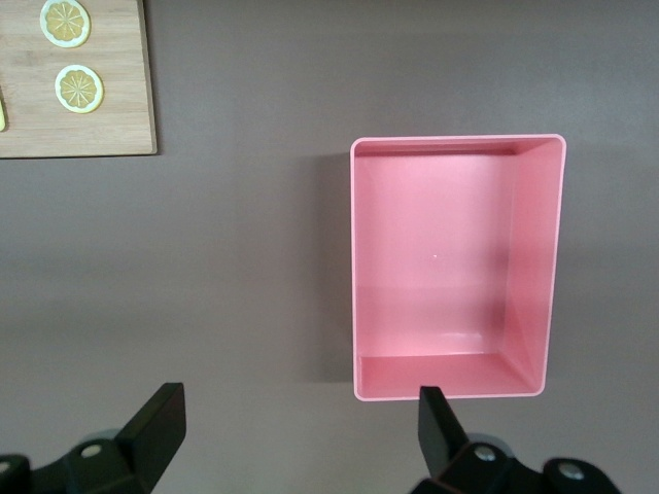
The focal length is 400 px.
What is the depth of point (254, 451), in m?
0.633
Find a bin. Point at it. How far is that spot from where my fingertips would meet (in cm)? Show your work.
Where the fingertips would meet: pixel (306, 393), depth ≈ 16.4 cm
Bin: pixel (535, 268), depth ≈ 50.6 cm
Ahead = object depth - fingertip depth = 50.6 - 16.4 = 34.2 cm
Right of the fingertips ≈ 27.1 cm
Down from the fingertips ≈ -3.5 cm
Straight-line distance = sqrt(ahead^2 + right^2 + down^2) = sqrt(34.2^2 + 27.1^2 + (-3.5)^2) = 43.8 cm
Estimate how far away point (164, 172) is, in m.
0.545
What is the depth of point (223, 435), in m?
0.627
